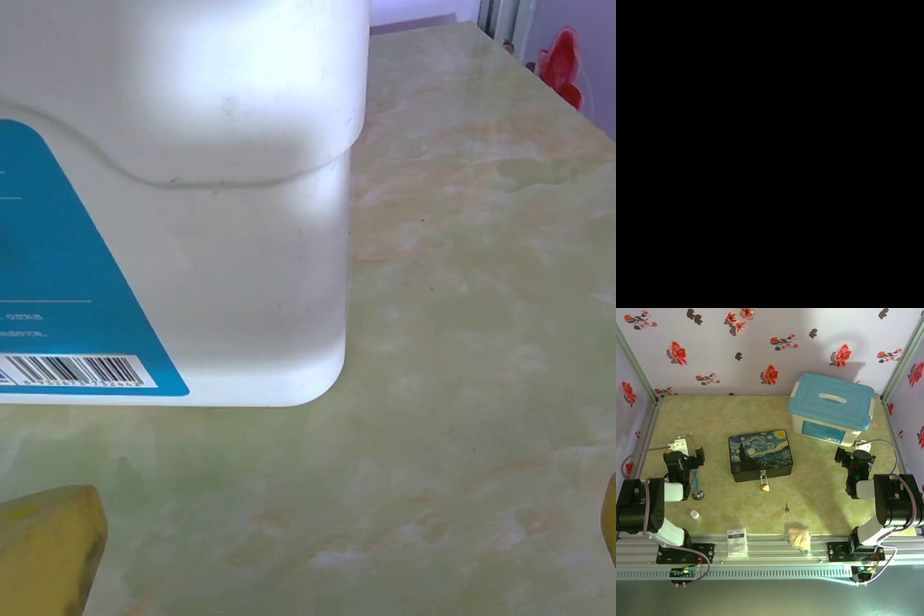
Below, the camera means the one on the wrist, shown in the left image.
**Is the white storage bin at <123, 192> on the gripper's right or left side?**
left

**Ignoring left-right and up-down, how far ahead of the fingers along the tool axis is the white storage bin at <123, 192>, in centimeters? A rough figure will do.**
3

